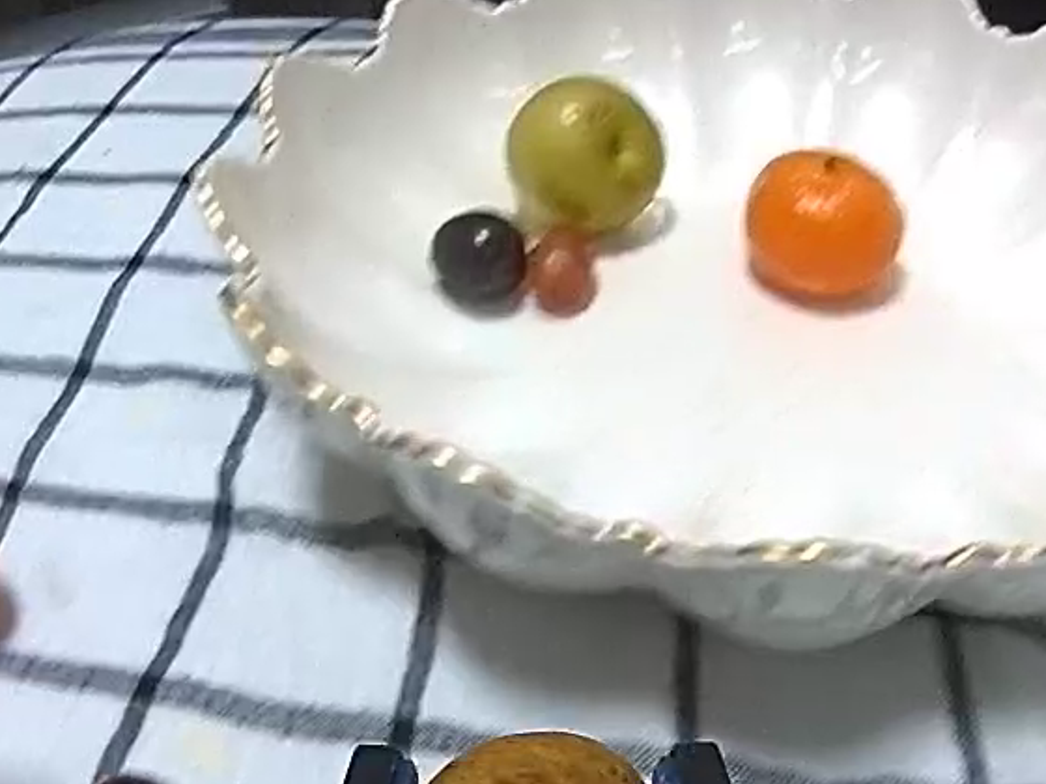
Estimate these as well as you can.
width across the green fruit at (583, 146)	4.6 cm
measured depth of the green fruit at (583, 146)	32.4 cm
